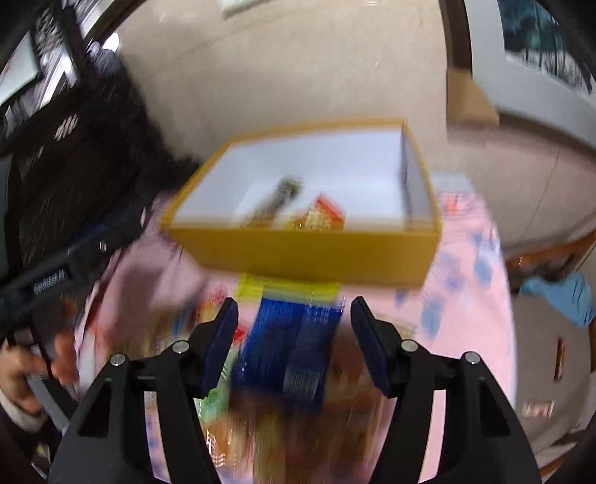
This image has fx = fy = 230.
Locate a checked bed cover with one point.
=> Not visible
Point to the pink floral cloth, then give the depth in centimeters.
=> <473, 282>, 22.7 cm
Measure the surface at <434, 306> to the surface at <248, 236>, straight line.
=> 22.6 cm
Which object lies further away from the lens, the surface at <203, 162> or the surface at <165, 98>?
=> The surface at <203, 162>
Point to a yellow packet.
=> <287, 288>
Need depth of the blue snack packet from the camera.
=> 20.0 cm
